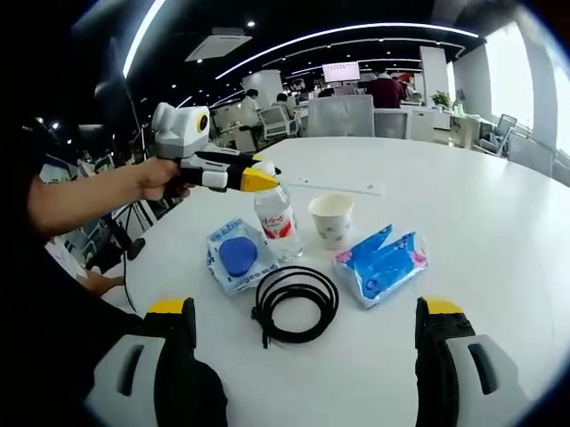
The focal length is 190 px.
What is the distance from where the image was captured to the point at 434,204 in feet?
1.285

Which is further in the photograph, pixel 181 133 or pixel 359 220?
pixel 359 220

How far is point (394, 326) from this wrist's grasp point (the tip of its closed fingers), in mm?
170

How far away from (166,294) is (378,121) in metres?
1.487

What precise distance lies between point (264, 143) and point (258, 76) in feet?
10.309

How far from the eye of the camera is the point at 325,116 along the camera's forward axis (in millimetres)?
1142

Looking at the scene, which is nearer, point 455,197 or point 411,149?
point 455,197

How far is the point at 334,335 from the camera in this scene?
0.715 feet

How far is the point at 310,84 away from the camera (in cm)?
297.0

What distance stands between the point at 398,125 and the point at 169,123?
4.617 ft

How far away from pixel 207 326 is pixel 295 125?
331.2cm

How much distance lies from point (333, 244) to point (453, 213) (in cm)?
32.0

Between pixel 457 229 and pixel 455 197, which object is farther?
pixel 455 197

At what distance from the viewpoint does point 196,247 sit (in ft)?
1.423

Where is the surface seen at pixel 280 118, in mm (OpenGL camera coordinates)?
(-366, 1729, -2984)

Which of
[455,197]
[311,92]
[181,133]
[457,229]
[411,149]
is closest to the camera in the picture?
[181,133]

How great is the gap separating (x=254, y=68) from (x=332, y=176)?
6152 millimetres

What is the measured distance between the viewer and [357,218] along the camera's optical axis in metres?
0.409

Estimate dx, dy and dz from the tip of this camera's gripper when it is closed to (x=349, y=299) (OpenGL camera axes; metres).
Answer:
(0.062, -0.069, -0.132)

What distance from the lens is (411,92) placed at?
12.600 ft

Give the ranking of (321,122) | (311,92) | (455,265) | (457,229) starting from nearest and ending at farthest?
(455,265) < (457,229) < (321,122) < (311,92)

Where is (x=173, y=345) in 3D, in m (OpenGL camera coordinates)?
(-0.058, -0.058, -0.055)

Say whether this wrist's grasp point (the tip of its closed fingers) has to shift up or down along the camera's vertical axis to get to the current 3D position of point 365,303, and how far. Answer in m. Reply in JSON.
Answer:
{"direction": "down", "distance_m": 0.069}

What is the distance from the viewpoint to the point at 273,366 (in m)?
0.193

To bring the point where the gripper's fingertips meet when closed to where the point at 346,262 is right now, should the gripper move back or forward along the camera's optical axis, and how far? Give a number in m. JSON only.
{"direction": "forward", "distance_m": 0.145}

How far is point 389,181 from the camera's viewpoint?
51.6cm

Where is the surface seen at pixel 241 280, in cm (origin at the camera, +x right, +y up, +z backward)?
(-10.5, -11.3, -31.1)
